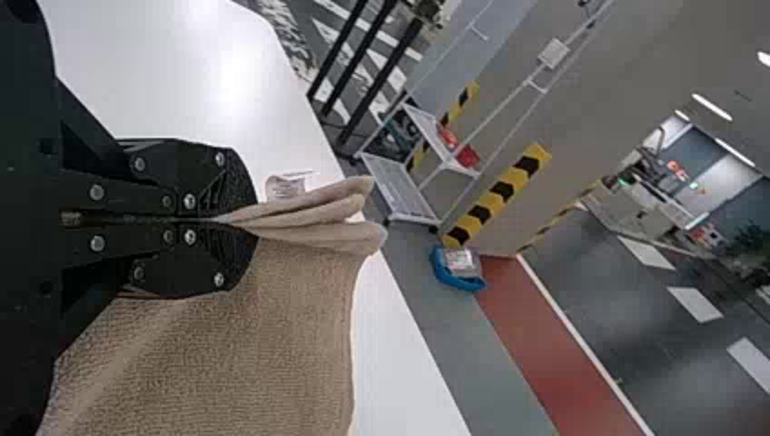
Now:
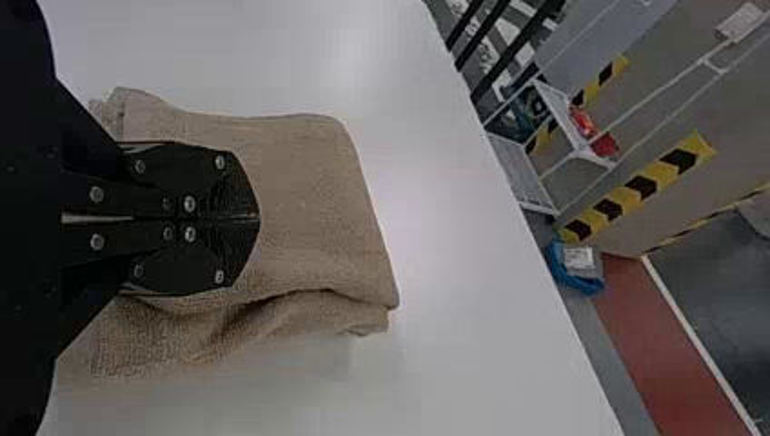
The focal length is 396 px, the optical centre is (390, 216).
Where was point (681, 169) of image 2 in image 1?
[530, 173]
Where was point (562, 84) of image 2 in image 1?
[429, 107]
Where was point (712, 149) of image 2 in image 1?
[549, 154]
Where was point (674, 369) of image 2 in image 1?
[550, 349]
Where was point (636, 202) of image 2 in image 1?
[500, 204]
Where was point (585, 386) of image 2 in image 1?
[396, 315]
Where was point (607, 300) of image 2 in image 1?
[489, 297]
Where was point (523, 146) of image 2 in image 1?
[404, 165]
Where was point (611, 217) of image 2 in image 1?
[483, 220]
